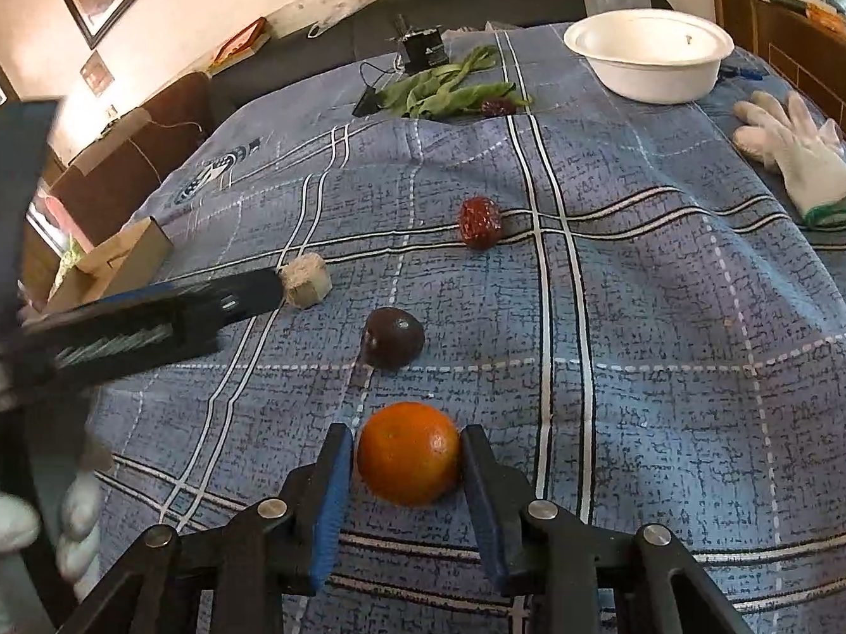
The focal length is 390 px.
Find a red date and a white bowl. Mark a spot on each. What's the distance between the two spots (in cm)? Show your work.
Red date: at (480, 227), depth: about 17.1 cm
White bowl: at (653, 73), depth: about 18.3 cm
Difference across the image: about 19.3 cm
Depth difference = 18.3 - 17.1 = 1.2 cm
Straight-line distance = sqrt(difference across the image^2 + depth difference^2) = sqrt(19.3^2 + 1.2^2) = 19.3 cm
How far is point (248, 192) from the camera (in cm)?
29.6
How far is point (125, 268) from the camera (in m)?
0.269
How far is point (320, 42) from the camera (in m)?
1.079
